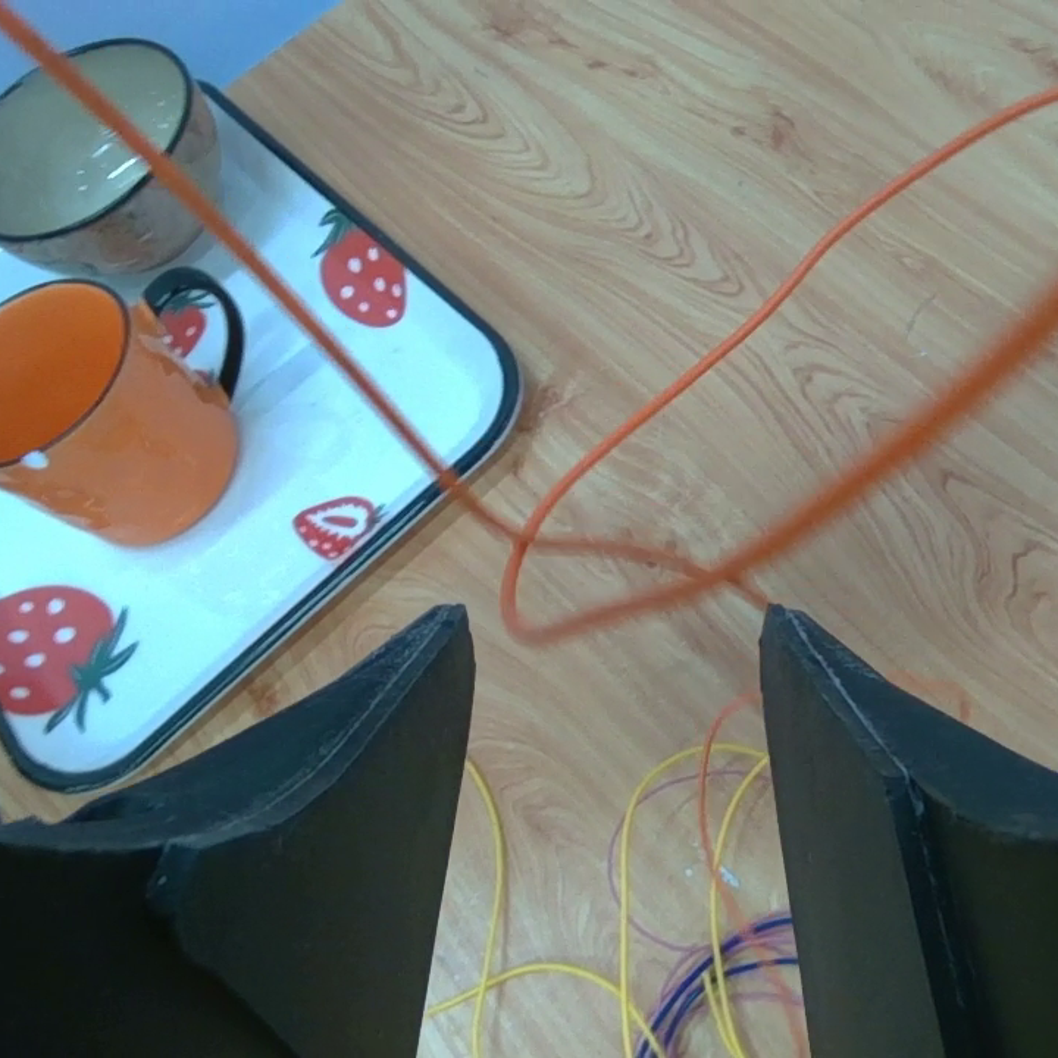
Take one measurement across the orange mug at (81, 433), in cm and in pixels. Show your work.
Actual span ≈ 10.1 cm
Opposite edges: (77, 527), (89, 282)
Span in the image = √((89 - 77)² + (527 - 282)²) = 245 px
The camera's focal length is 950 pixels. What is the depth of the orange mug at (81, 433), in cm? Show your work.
Distance from the camera = focal length × actual span / span in the image = 950 × 10.1 / 245 = 39.2 cm
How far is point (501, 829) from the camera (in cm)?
34.5
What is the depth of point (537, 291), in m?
0.448
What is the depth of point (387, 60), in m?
0.542
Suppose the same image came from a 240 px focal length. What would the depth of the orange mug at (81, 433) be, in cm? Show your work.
Distance from the camera = focal length × actual span / span in the image = 240 × 10.1 / 245 = 9.9 cm
